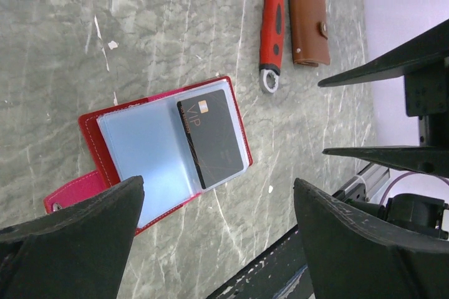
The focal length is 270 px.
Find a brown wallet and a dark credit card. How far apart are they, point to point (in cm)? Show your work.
Brown wallet: pixel (311, 55), depth ≈ 38.8 cm
Dark credit card: pixel (204, 109), depth ≈ 25.3 cm
Gap across the image ≈ 17.3 cm
Depth gap = 38.8 - 25.3 = 13.5 cm
Straight-line distance = √(gap across the image² + depth gap²) = √(17.3² + 13.5²) = 21.9 cm
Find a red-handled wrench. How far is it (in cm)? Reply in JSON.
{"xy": [272, 29], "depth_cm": 33.3}
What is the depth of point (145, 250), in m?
0.233
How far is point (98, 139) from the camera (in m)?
0.199
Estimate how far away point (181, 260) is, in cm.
25.8
